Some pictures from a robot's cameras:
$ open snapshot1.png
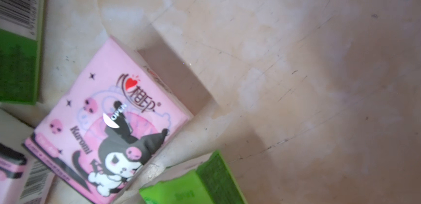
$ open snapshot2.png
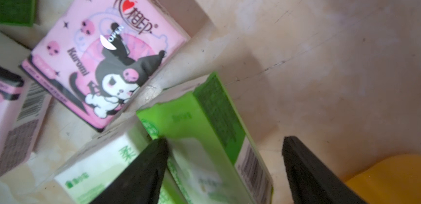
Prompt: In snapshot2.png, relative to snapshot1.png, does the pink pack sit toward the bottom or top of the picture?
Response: top

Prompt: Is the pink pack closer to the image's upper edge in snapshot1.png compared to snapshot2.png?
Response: no

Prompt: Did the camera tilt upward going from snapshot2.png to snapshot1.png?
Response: yes

